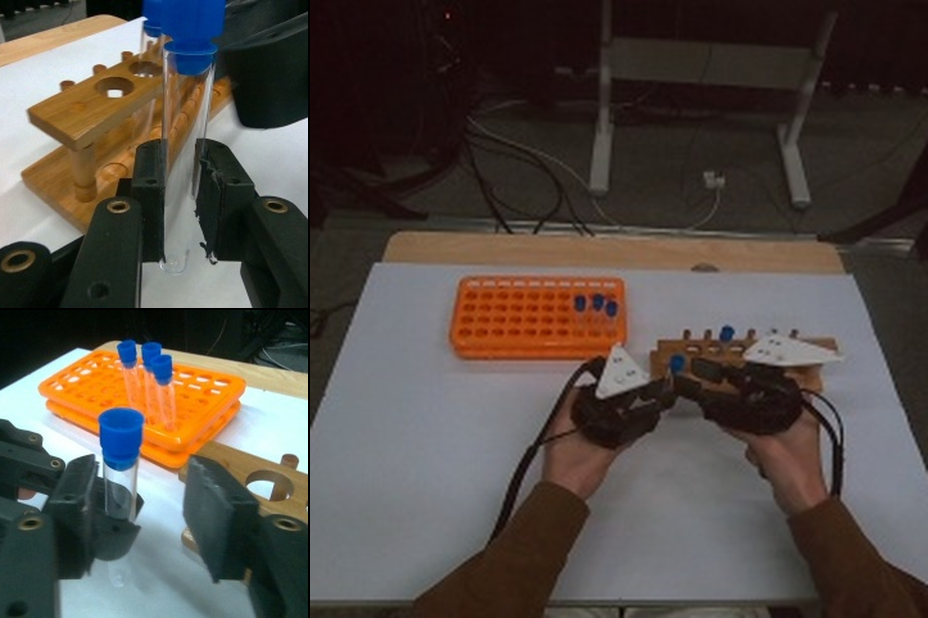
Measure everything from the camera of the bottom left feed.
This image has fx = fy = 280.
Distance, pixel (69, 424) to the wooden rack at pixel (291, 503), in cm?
30.2 centimetres
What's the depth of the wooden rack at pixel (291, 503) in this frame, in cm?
14.7 centimetres
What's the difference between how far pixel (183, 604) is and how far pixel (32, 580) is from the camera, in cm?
14.8 centimetres
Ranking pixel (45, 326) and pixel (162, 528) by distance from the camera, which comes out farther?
pixel (45, 326)
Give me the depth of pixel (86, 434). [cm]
35.4 centimetres
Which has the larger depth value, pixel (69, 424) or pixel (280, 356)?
pixel (280, 356)
